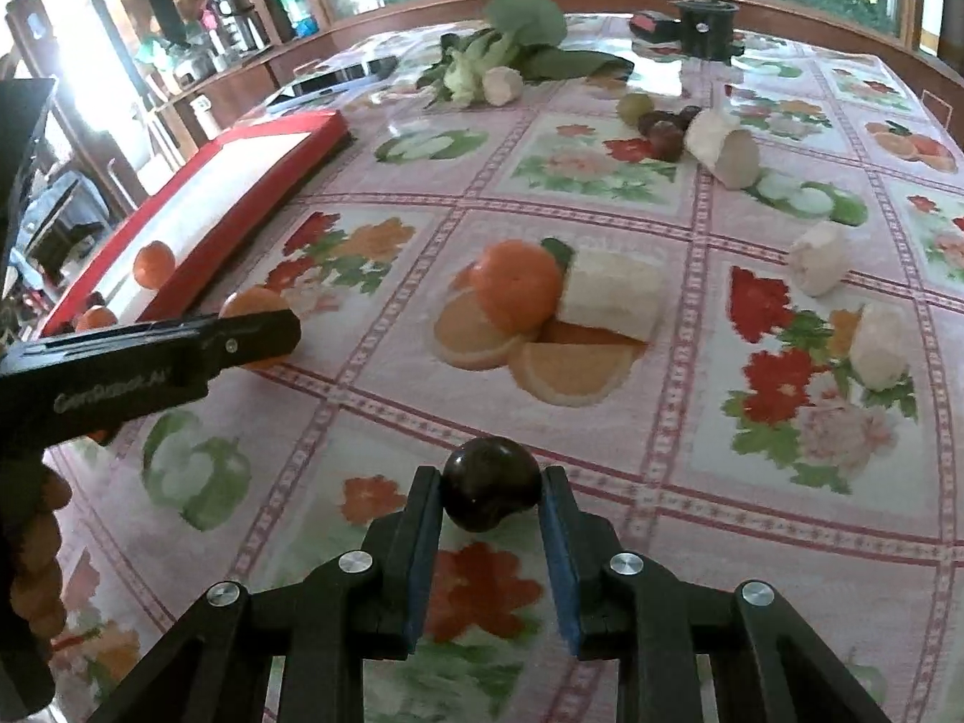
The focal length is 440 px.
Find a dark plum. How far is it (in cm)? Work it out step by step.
Location: (489, 484)
Edges: (466, 441), (507, 516)
Span in the image = √((507 − 466)² + (516 − 441)²) = 85 px
Real span ≈ 2.3 cm
Distance from the camera = focal length × real span ÷ span in the image = 440 × 2.3 ÷ 85 = 11.9 cm
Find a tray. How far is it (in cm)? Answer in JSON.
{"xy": [250, 224], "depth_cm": 25.0}
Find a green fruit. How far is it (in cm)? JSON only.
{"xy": [633, 105], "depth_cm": 23.6}
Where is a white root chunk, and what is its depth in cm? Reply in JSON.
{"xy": [613, 303], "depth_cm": 14.6}
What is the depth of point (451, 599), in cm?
11.9
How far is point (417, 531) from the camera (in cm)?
8.9
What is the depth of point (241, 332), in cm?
14.0
